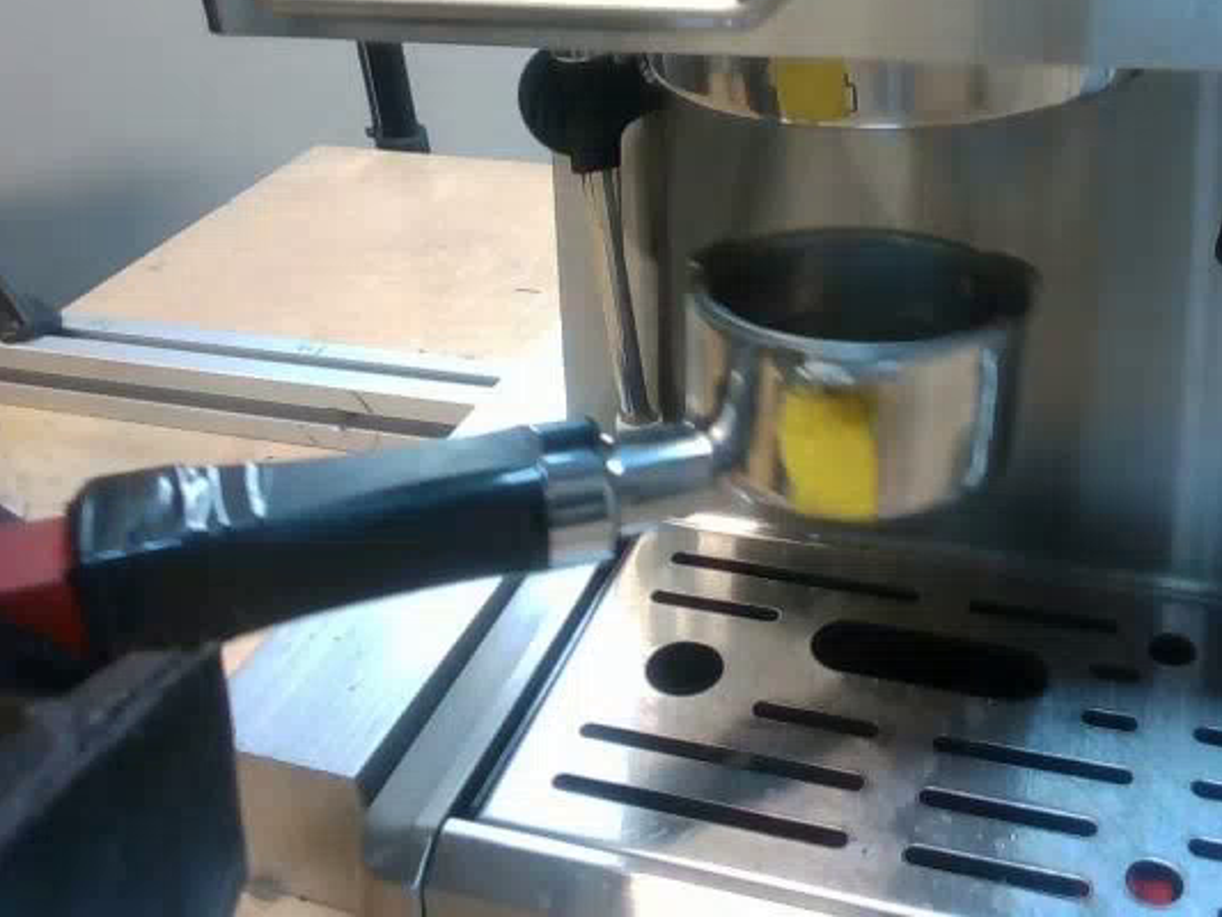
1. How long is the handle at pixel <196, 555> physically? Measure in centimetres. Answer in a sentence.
The span of the handle at pixel <196, 555> along its longest direction is 7.1 cm.
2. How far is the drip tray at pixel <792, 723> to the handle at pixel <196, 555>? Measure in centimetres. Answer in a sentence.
The straight-line distance between the drip tray at pixel <792, 723> and the handle at pixel <196, 555> is 14.9 cm.
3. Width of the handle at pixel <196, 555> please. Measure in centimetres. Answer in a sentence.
A gripper closing on the handle at pixel <196, 555> needs an opening of about 2.3 cm.
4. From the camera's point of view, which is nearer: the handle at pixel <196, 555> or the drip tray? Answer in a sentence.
Between the handle at pixel <196, 555> and the drip tray, the one closer to the camera is the handle.
